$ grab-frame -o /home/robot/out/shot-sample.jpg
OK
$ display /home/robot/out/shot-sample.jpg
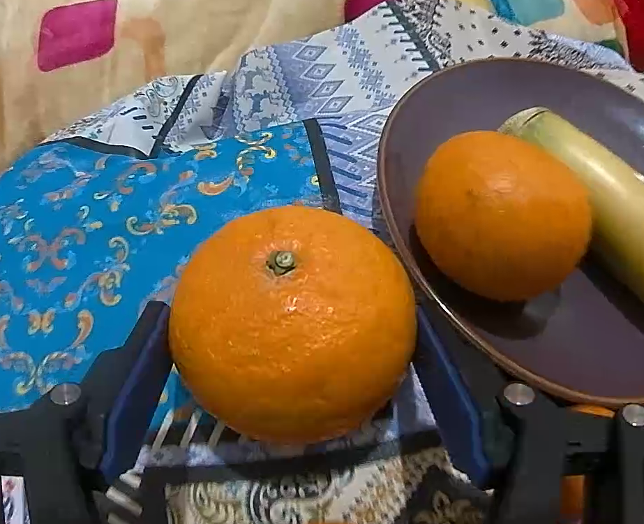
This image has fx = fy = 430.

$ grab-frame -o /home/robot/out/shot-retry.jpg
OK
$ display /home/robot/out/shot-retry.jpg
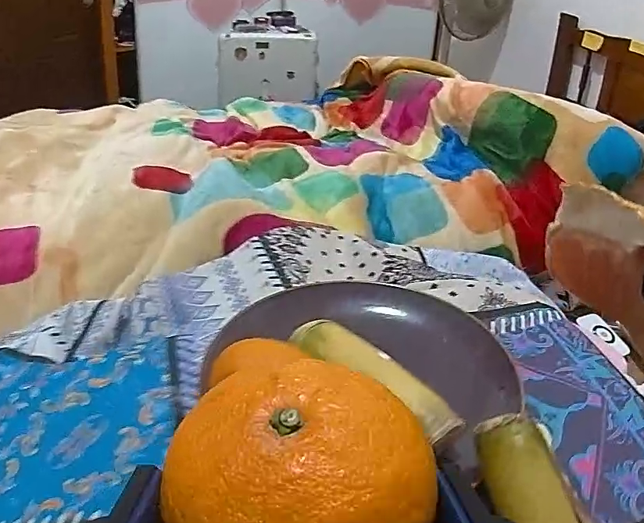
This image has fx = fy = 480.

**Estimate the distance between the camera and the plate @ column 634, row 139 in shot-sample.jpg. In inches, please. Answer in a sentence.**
It's 7.4in away.

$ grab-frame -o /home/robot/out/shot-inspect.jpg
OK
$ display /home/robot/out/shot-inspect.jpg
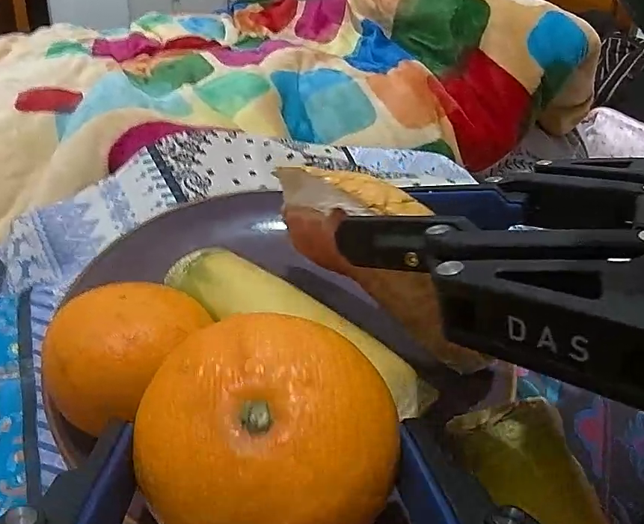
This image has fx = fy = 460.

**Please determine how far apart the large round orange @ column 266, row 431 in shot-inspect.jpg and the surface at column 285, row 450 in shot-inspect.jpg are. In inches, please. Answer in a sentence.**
That's roughly 0.2in.

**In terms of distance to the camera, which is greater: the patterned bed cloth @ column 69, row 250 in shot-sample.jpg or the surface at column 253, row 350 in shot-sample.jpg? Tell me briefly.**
Probably the patterned bed cloth @ column 69, row 250 in shot-sample.jpg.

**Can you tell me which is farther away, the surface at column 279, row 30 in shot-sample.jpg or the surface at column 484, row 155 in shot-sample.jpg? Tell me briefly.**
the surface at column 279, row 30 in shot-sample.jpg

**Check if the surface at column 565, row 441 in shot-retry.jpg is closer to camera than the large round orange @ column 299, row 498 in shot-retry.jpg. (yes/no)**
no

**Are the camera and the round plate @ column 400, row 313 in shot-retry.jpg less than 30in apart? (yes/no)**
yes

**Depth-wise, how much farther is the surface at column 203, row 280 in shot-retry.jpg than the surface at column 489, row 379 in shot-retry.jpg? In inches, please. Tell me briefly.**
About 7.2in.

